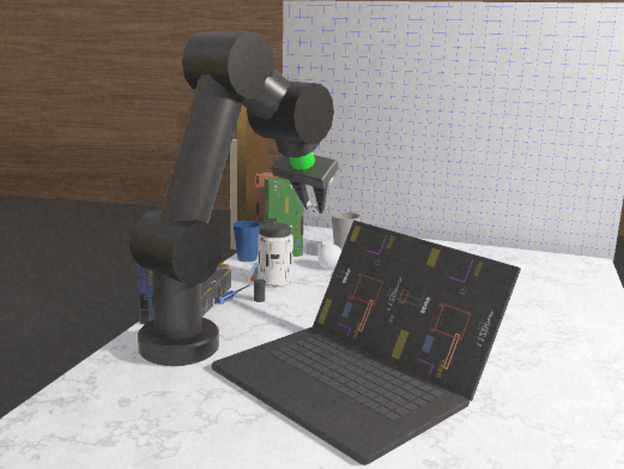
**Question:** Which is closest to the camera between pixel 68,358 and the laptop near 383,343?
**Answer:** laptop near 383,343

**Question:** So how far away from us is pixel 358,287 in this picture (meters)?
**Answer:** 1.13

**Question:** In this picture, how far from the camera is the ball near 328,256 (meters)?
**Answer:** 1.48

**Question:** Looking at this photo, what's the depth of the jar near 274,254 (meters)?
**Answer:** 1.36

**Question:** In terms of distance from the camera, does pixel 306,252 exceed pixel 271,266? (yes/no)
**Answer:** yes

**Question:** How far does the camera sit from pixel 297,130 (meters)?
**Answer:** 1.06

